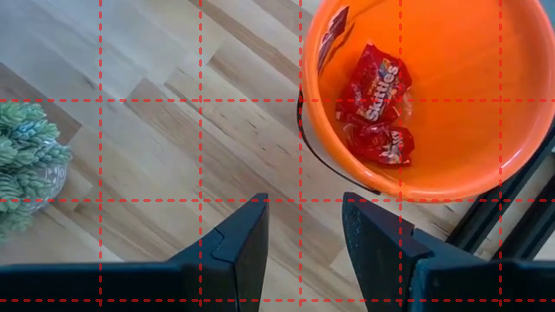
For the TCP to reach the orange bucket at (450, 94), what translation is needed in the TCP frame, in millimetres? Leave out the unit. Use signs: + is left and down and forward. [-144, -18, 166]
